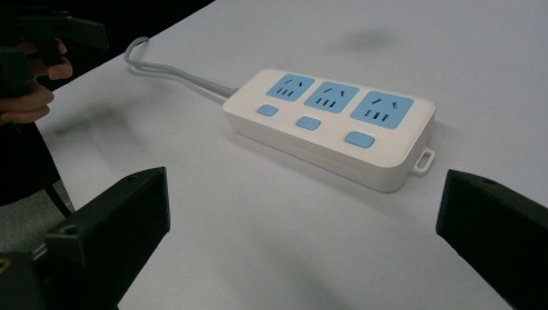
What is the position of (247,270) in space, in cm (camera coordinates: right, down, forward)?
(-1.7, 7.4, 17.8)

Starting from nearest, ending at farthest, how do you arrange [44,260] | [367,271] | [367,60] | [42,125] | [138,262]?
[44,260]
[138,262]
[367,271]
[367,60]
[42,125]

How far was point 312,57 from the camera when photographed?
1.096 feet

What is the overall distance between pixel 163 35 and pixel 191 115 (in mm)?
328

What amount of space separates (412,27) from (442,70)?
91mm

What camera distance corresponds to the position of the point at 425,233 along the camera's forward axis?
163 mm

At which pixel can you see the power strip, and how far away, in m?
(332,122), 0.206 m

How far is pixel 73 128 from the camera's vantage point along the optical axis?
0.38m

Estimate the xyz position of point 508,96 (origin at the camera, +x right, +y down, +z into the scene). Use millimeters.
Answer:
(180, -45, 214)

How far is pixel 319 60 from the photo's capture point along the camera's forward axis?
1.065ft

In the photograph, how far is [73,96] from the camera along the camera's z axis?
0.47 m

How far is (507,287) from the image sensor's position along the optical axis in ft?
0.23

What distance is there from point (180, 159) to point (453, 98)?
24.6cm

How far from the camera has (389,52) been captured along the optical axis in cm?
29.6

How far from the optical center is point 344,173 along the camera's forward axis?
201 millimetres

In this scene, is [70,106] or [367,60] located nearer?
[367,60]

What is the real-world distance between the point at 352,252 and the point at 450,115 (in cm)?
13.7

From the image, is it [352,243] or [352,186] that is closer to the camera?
[352,243]
